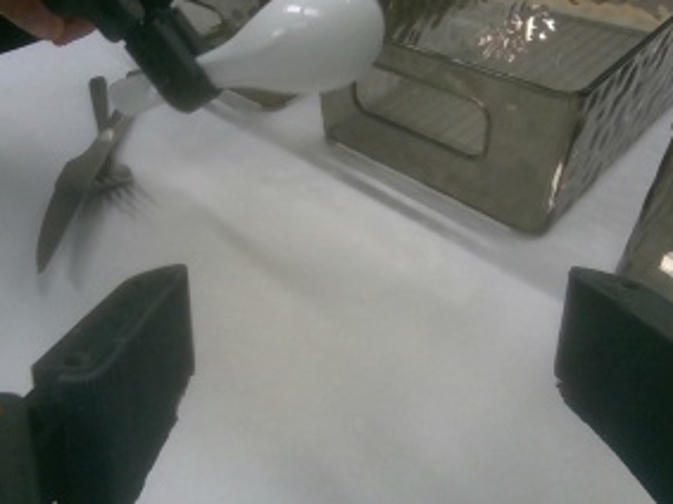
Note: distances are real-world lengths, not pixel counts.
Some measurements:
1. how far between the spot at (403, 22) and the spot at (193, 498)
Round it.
Somewhere around 30 cm.
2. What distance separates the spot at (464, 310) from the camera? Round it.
About 22 cm.
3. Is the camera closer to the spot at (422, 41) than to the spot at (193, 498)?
no
